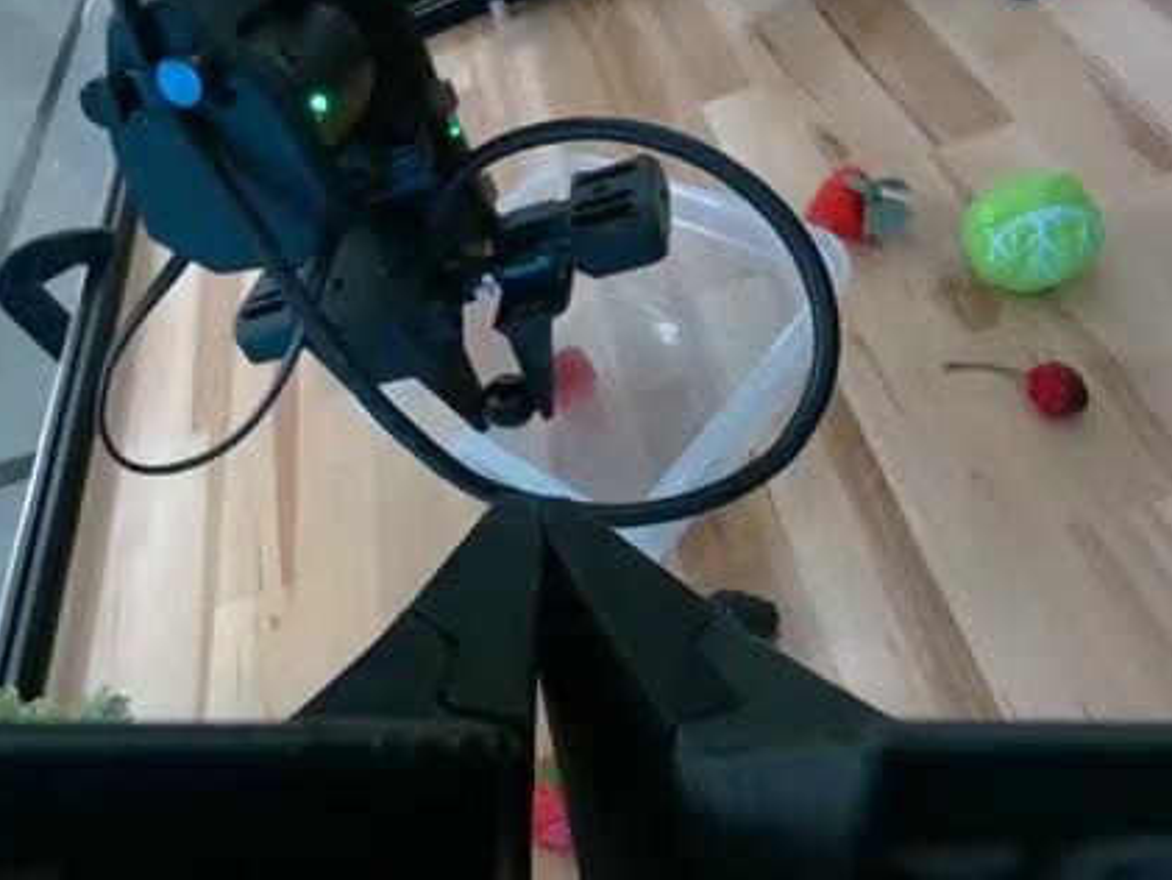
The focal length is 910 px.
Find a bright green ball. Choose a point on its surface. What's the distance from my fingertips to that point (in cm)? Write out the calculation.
Where the fingertips would meet: at (550, 545), depth ~ 11.0 cm
Bright green ball: at (1031, 235), depth ~ 35.8 cm
Forward = object depth - fingertip depth = 35.8 - 11.0 = 24.8 cm
Right of the fingertips ~ 21.6 cm
Down from the fingertips ~ -8.0 cm
Distance = sqrt(forward**2 + right**2 + down**2) = sqrt(24.8**2 + 21.6**2 + (-8.0)**2) = 33.8 cm
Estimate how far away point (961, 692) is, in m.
0.30
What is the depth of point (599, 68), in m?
0.59
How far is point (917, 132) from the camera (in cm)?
46.0
